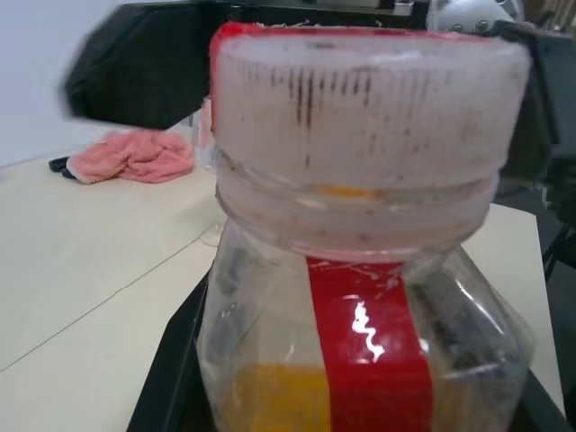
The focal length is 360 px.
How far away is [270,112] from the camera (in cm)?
5.9

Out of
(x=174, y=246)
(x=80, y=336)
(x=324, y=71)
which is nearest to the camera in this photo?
(x=324, y=71)

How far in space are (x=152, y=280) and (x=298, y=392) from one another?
33.7 cm

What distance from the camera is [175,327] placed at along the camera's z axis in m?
0.069

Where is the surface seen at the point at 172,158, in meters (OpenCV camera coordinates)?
(-0.188, -0.096, 0.579)

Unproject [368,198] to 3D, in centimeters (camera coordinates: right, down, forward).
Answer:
(1.4, -0.3, 6.4)

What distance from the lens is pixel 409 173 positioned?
6.2cm

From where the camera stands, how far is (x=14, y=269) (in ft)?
1.186

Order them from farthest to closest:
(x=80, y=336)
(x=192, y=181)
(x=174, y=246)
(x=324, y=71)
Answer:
1. (x=192, y=181)
2. (x=174, y=246)
3. (x=80, y=336)
4. (x=324, y=71)

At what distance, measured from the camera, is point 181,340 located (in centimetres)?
6.5

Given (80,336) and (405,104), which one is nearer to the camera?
(405,104)

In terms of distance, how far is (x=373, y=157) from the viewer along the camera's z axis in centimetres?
6.0

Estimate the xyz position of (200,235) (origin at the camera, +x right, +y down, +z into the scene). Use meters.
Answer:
(-0.109, 0.022, 0.441)

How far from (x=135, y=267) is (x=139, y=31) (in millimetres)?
350

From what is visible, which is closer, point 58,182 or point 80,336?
point 80,336

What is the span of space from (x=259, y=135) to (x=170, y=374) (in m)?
0.044

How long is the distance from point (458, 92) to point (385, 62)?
1.4 cm

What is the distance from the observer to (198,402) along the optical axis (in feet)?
0.198

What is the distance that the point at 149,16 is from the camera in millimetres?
68

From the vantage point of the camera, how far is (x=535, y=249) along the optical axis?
0.490 metres

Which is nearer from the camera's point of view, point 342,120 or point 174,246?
point 342,120

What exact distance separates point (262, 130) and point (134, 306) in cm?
32.0

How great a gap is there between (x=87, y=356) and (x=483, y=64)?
0.326 m
